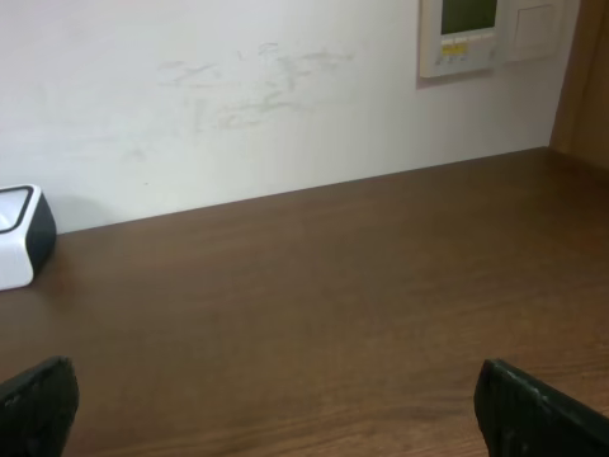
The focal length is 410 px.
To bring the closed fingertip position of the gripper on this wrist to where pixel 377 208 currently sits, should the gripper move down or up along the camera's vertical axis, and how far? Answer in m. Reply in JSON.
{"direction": "up", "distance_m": 0.061}

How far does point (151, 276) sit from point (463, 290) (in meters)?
0.333

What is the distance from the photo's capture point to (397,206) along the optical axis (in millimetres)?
573

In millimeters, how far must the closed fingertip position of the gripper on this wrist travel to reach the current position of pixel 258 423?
219

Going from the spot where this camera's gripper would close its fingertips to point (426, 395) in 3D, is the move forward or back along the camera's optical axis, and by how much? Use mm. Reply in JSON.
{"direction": "forward", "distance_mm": 204}

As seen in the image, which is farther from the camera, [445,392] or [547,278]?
[547,278]

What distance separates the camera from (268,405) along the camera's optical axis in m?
0.299

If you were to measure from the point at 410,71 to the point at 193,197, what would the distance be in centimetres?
36.7

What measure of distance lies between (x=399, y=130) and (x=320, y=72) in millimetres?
154

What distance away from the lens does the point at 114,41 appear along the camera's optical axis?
496 mm

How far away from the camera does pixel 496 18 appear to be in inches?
23.39

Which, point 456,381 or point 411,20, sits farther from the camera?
point 411,20

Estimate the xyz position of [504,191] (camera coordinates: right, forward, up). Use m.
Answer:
(0.273, 0.585, 0.052)

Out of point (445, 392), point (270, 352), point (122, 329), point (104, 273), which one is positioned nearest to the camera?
point (445, 392)

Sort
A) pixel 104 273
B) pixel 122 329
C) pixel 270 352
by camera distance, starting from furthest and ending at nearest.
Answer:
pixel 104 273
pixel 122 329
pixel 270 352

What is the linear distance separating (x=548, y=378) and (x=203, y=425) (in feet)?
0.812

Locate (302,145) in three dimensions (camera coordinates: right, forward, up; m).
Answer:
(-0.004, 0.616, 0.124)

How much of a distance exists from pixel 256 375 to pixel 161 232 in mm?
303

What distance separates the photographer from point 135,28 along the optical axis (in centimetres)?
49.5

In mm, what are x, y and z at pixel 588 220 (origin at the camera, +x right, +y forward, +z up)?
(326, 497, 10)

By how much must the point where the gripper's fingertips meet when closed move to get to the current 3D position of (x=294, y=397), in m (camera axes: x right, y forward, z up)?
(0.000, 0.209, -0.090)

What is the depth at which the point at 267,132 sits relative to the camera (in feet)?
1.951

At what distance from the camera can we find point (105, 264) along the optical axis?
19.52 inches

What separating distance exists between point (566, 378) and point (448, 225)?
0.782ft

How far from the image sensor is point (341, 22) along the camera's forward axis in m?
0.551

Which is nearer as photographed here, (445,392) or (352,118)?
(445,392)

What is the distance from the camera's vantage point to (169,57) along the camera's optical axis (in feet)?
1.702
